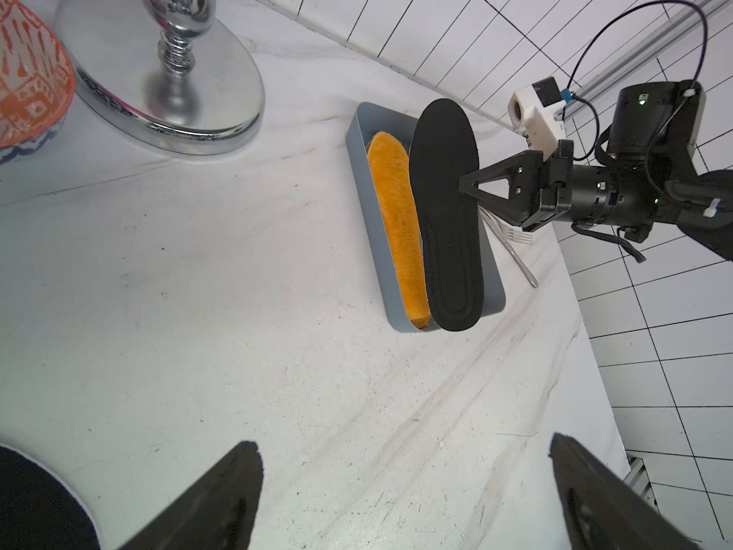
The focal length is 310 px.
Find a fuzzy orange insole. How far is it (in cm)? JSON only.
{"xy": [387, 155], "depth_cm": 39.3}
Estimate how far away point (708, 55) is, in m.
0.554
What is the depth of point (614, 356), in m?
0.666
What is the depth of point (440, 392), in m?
0.367
